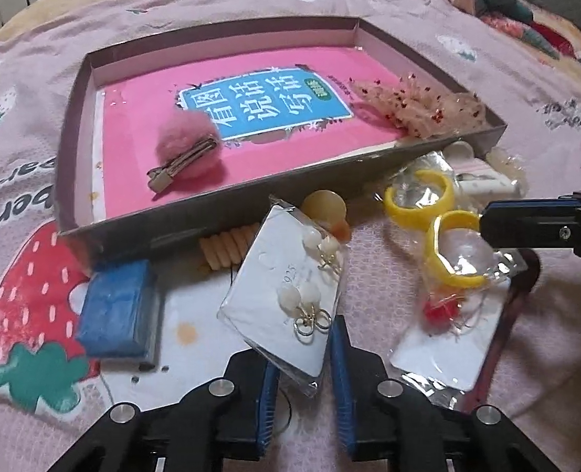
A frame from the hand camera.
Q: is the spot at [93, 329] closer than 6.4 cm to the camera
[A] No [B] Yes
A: A
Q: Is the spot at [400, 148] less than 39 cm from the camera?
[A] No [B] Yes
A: B
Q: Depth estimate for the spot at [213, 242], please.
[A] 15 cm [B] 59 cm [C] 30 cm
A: A
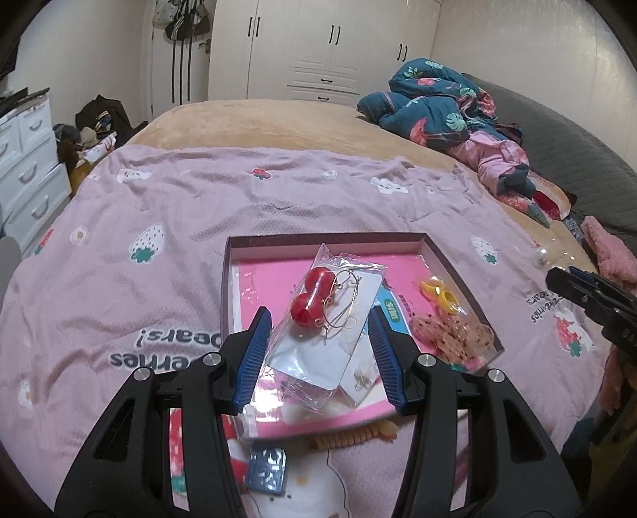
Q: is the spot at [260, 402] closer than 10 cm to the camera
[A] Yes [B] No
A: B
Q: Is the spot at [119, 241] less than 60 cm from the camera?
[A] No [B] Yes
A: B
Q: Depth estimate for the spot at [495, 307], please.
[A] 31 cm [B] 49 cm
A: A
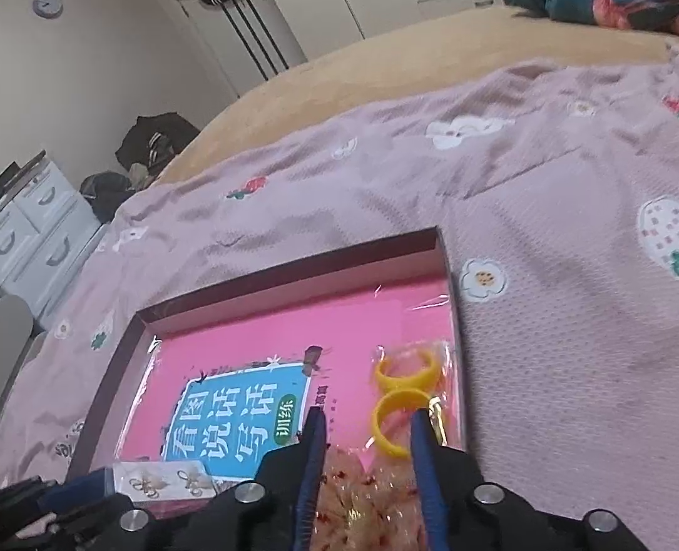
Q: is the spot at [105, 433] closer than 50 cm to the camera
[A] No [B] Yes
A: B
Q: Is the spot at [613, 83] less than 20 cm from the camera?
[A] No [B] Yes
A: A
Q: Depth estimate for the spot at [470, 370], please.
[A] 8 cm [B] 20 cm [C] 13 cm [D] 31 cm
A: B
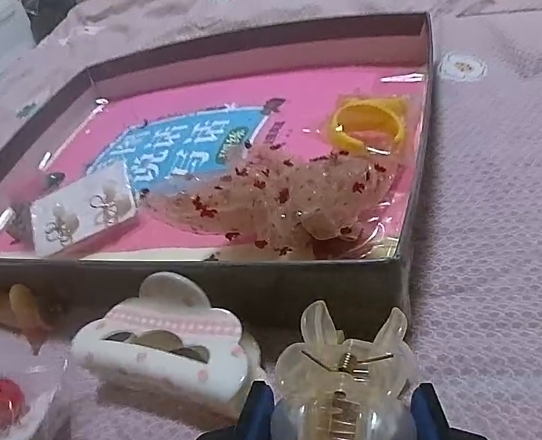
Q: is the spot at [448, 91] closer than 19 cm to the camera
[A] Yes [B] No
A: B
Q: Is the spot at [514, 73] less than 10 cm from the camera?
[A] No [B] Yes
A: A
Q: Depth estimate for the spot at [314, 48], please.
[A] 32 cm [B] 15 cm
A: A
